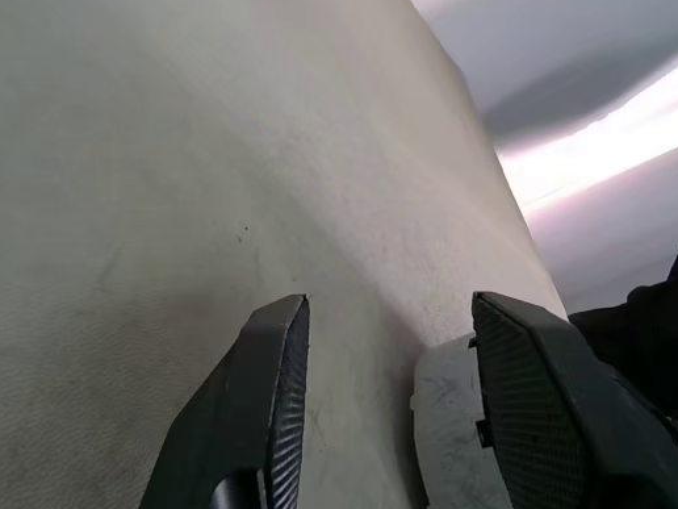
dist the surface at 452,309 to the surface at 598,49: 80.9 cm.
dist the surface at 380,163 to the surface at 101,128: 19.2 cm.
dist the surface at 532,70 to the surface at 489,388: 92.3 cm.
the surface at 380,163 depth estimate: 29.6 cm.
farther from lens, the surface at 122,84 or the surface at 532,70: The surface at 532,70.
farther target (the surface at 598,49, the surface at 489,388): The surface at 598,49.
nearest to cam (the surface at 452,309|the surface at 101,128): The surface at 101,128.
